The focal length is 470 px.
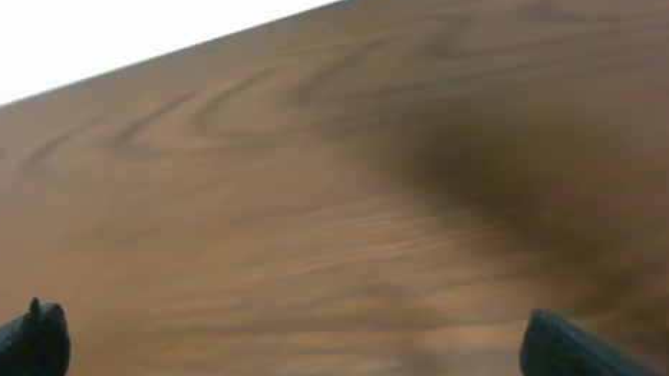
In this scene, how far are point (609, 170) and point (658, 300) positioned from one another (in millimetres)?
95

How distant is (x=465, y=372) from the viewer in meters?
0.328

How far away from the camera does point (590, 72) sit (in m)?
0.393

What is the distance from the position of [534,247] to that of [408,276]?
9.2cm

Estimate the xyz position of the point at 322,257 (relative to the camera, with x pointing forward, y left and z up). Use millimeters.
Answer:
(380, 11, -56)

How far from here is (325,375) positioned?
1.132ft

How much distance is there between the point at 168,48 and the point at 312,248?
282 mm

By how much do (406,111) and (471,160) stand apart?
0.233 feet

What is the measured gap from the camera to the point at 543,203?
0.361 metres

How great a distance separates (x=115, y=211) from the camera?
0.439 metres

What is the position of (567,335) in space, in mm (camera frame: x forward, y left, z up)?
(86, -41, -26)

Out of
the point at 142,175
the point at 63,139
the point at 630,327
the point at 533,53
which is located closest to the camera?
the point at 630,327

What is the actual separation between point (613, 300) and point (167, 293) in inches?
13.29

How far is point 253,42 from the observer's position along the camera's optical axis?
1.582 feet

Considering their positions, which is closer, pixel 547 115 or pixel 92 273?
pixel 547 115

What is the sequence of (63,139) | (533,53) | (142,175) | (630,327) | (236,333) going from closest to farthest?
(630,327), (236,333), (533,53), (142,175), (63,139)

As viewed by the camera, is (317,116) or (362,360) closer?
(362,360)

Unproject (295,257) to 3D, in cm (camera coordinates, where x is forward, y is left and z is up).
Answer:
(38.4, 3.3, -5.7)

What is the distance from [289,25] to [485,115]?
0.221 meters

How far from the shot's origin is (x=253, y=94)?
457 mm

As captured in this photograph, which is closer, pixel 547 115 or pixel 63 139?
pixel 547 115

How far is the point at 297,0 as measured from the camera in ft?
1.529

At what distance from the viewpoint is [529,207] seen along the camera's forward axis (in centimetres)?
36.2
